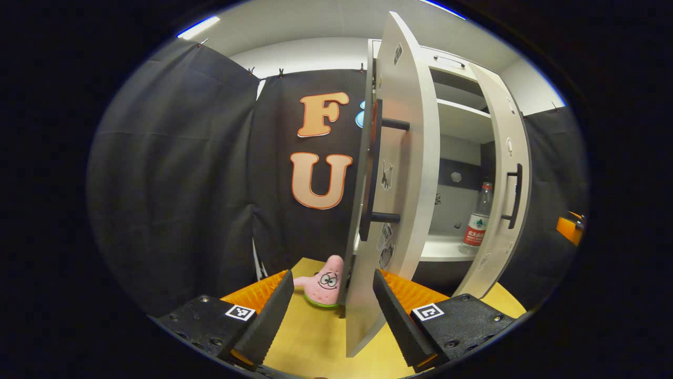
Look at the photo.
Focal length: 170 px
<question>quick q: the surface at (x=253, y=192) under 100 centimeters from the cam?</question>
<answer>Yes</answer>
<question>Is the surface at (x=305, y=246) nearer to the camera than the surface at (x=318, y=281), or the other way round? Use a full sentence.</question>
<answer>Comparing the surface at (x=318, y=281) with the surface at (x=305, y=246), the nearer to the camera is the surface at (x=318, y=281).</answer>
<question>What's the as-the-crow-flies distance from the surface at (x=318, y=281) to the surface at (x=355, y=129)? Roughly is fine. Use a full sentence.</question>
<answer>The estimated distance from the surface at (x=355, y=129) to the surface at (x=318, y=281) is 79 centimeters.</answer>
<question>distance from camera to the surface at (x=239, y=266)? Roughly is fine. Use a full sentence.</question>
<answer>The camera is separated from the surface at (x=239, y=266) by 73 centimeters.</answer>
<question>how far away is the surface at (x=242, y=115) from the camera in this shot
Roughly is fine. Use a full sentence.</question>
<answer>Relative to the camera, the surface at (x=242, y=115) sits at a depth of 74 centimeters.</answer>
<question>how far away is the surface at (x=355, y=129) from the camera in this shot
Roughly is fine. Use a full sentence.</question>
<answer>The range from the camera to the surface at (x=355, y=129) is 80 centimeters.</answer>
